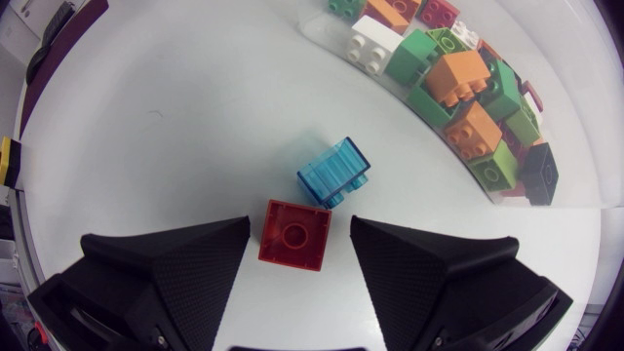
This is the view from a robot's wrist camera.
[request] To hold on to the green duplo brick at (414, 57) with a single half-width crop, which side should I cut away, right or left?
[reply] left
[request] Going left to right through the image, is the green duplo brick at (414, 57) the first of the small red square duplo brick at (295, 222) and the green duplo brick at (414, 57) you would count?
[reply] no
